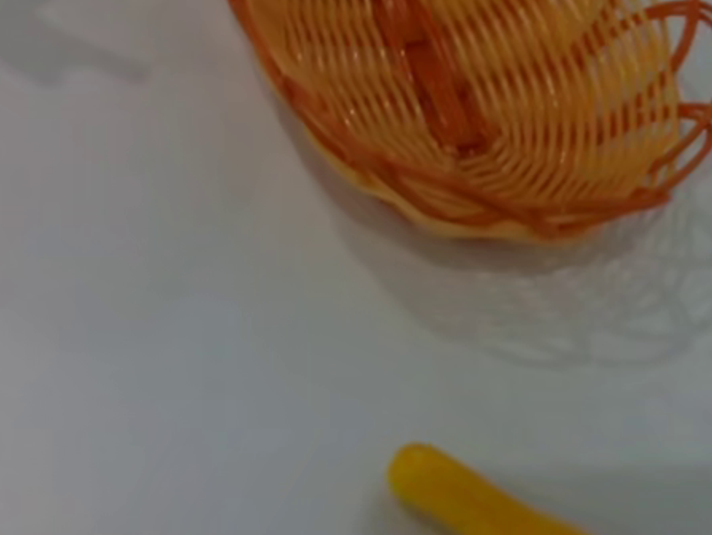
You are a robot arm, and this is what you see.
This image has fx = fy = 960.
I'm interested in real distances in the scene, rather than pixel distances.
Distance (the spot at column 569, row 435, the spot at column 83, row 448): 0.115 m
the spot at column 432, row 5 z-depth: 0.297 m
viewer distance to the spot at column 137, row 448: 0.222 m
